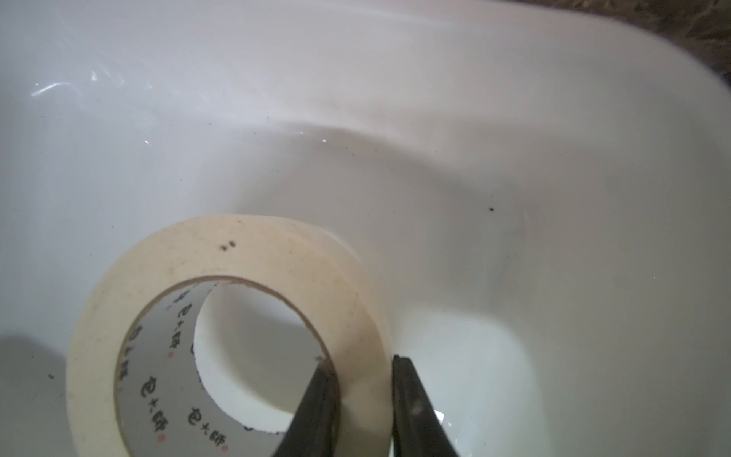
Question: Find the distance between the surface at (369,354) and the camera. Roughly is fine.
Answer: 8 centimetres.

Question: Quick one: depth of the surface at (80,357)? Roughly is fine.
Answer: 9 centimetres.

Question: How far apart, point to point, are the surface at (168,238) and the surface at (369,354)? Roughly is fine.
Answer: 8 centimetres.

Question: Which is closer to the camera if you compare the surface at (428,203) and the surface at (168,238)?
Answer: The surface at (168,238).

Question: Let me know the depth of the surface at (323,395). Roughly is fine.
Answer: 7 centimetres.

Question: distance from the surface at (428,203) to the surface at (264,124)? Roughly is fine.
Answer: 9 centimetres.

